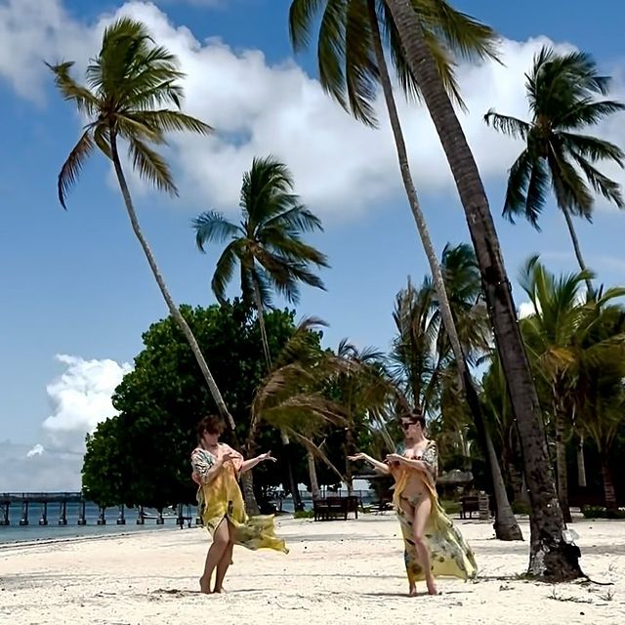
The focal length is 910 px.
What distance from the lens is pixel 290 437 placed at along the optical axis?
3622cm

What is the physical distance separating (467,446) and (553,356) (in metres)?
33.3

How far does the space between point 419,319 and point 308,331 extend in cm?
560

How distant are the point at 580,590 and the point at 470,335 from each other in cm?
2053

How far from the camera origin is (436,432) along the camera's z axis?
110 feet

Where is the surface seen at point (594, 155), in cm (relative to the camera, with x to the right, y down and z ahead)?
(932, -518, 3011)

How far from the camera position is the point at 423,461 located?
322 inches

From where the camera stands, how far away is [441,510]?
27.8 feet

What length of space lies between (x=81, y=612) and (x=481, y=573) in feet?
15.0

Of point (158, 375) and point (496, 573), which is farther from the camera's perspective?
point (158, 375)

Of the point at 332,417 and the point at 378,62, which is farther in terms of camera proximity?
the point at 332,417

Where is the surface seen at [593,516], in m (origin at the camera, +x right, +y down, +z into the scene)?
(8.24, 5.98, 26.72)

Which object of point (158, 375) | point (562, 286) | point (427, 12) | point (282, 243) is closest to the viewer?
point (427, 12)

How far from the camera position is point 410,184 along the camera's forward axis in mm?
18344

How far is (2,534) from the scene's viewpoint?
57.0 m

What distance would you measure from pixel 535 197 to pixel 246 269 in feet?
36.1

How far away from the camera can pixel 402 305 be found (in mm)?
28609

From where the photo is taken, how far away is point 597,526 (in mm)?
20750

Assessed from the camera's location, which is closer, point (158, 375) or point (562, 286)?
point (562, 286)

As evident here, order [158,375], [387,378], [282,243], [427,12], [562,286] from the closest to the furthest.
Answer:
[427,12]
[562,286]
[387,378]
[282,243]
[158,375]

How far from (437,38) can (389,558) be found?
33.1 feet

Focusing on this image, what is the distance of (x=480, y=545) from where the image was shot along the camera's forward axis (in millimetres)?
15180

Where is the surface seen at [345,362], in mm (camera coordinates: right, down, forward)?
(1054, 1621, 29344)
